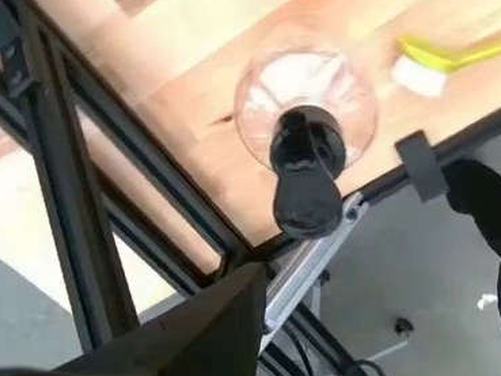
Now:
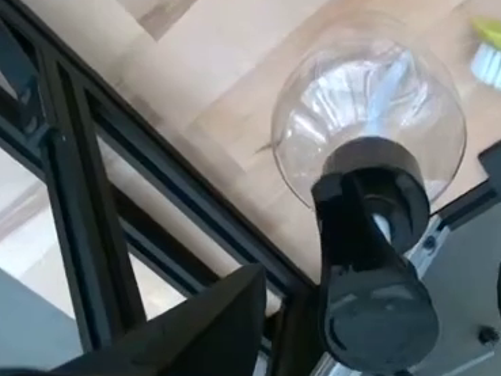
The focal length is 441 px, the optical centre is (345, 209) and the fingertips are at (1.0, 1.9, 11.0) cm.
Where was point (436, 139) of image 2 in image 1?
[358, 117]
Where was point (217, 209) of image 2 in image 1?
[172, 172]
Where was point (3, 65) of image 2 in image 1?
out of view
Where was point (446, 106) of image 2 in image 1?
[367, 95]
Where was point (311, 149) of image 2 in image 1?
[266, 117]
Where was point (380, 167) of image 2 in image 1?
[319, 123]
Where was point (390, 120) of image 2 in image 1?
[325, 99]
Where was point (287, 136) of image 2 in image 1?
[246, 106]
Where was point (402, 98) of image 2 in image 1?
[336, 85]
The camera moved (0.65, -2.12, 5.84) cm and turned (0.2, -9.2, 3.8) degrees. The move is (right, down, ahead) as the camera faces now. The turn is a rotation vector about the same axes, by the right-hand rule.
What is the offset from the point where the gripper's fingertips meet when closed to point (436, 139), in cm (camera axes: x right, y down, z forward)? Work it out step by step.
Same point in image 1: (358, 117)
Lens distortion: small
Corrected for the turn = (358, 117) rotated by (-0.2, 9.2, -3.8) degrees = (424, 114)
Parallax in y = 114 - 139 = -25 px
Pixels from centre = 114 - 209 = -95 px
Depth = (focal length * move down - pixels from centre * move ahead) / parallax = (441 * (-2.12) - (-95) * 5.84) / (-25) = (-934.92 - (-554.8)) / (-25) = -380.12 / (-25) = 15.2 cm
Right of the camera = (x - centre x) * depth / focal length = (436 - 345) * 15.2 / 441 = 3.1 cm
Down from the camera = (y - centre y) * depth / focal length = (139 - 209) * 15.2 / 441 = -2.4 cm
From the fingertips = (right, down, depth) - fingertips = (3.1, -2.4, 15.2) - (1.0, 1.9, 11.0) = (2.1, -4.3, 4.2) cm
If I closed now, would that point be between the fingertips? no
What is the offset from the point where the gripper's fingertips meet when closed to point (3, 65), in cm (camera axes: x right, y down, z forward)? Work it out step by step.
Same point in image 1: out of view, so can't triangulate
Depth ~ 23.0 cm
Right of the camera ~ -18.1 cm
Down from the camera ~ -7.6 cm
From the fingertips = (right, down, depth) - fingertips = (-18.1, -7.6, 23.0) - (1.0, 1.9, 11.0) = (-19.1, -9.5, 12.0) cm
If I closed now, would that point be between the fingertips? no
